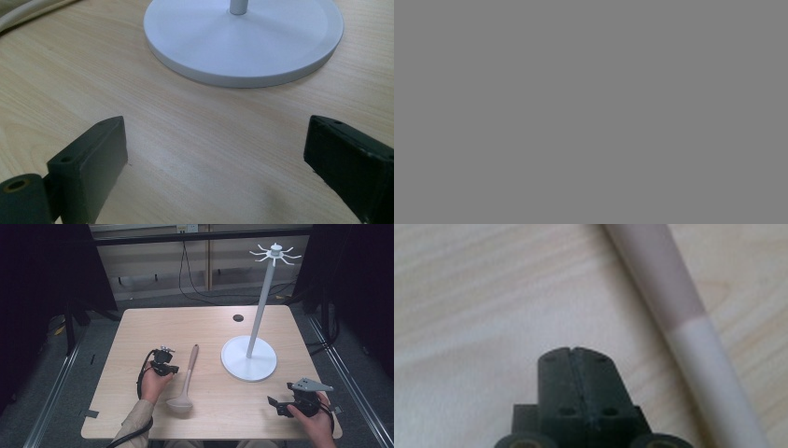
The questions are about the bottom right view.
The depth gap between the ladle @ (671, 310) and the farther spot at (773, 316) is 21mm.
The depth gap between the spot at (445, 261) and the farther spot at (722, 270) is 25mm.
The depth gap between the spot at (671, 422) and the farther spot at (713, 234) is 38mm.
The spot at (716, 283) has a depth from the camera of 157mm.
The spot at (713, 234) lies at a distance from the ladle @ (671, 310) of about 46mm.
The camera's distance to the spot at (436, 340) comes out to 124mm.
